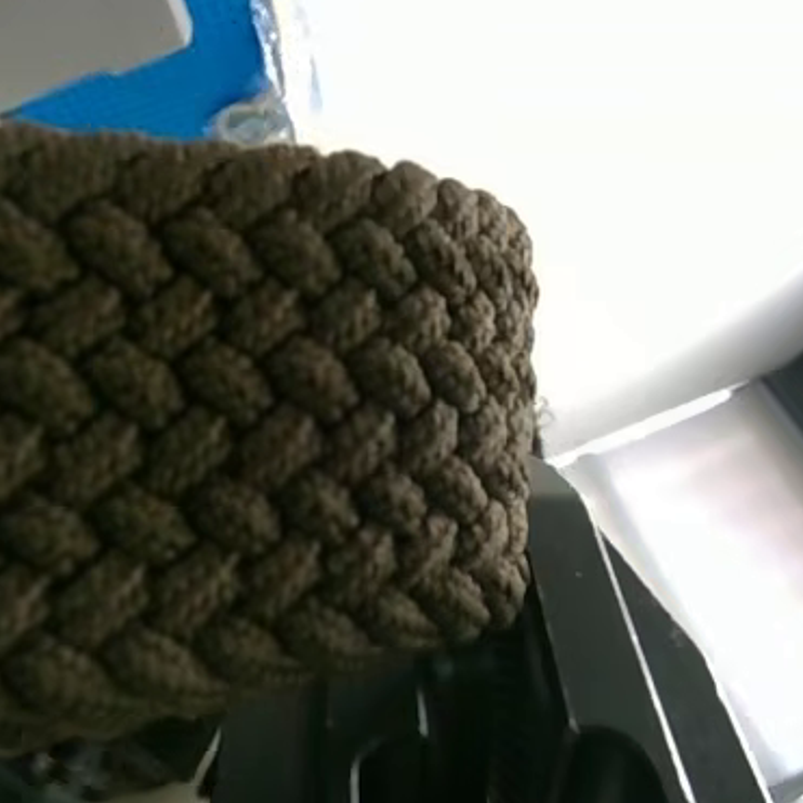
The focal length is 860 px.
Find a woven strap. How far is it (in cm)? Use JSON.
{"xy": [96, 436], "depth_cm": 5.7}
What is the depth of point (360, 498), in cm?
6.0
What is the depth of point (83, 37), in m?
0.497
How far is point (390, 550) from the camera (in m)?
0.060
